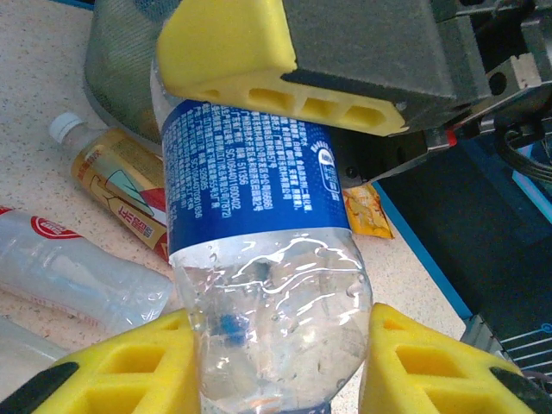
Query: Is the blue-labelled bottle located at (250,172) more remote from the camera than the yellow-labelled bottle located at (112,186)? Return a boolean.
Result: false
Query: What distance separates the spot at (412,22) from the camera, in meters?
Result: About 0.068 meters from the camera.
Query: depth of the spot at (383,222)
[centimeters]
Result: 59.5 centimeters.
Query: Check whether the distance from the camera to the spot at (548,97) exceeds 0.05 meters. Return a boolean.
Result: true
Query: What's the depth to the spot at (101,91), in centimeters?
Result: Roughly 36.7 centimeters from the viewpoint.
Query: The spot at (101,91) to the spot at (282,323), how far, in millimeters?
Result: I get 382 millimeters.
